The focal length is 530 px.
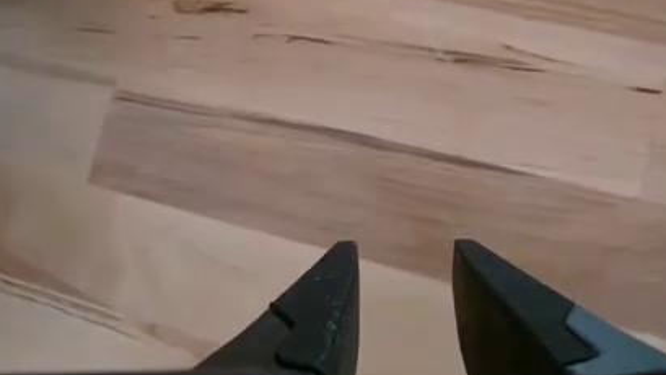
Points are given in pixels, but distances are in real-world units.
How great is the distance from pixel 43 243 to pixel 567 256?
201 millimetres

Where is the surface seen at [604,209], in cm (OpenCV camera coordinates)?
(9.4, 0.8, 17.9)

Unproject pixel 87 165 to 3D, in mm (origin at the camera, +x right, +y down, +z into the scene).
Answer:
(-99, -9, 217)

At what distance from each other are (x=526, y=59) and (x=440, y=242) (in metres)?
0.07

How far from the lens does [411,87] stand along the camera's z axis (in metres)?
0.20

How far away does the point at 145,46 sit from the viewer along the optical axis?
0.711 feet

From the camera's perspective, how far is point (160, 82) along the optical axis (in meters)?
0.21

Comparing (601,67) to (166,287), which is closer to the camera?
(601,67)

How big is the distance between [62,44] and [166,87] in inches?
2.03

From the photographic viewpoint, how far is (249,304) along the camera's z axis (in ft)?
0.66

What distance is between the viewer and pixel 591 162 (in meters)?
0.18

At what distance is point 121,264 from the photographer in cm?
21.1

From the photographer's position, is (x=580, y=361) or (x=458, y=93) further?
(x=458, y=93)

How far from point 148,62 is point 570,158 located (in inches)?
6.56

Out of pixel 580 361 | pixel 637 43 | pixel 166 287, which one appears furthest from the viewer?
pixel 166 287

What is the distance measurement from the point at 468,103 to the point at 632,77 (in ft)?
0.19

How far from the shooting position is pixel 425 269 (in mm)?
189

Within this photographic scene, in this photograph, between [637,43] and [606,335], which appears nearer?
[606,335]

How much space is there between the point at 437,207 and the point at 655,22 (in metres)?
0.10

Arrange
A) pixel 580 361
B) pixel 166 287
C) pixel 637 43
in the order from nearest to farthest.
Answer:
pixel 580 361, pixel 637 43, pixel 166 287

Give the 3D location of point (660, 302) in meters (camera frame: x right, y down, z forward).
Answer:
(0.111, 0.039, 0.173)

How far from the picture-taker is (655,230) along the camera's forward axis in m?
0.17

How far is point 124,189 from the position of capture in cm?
21.3
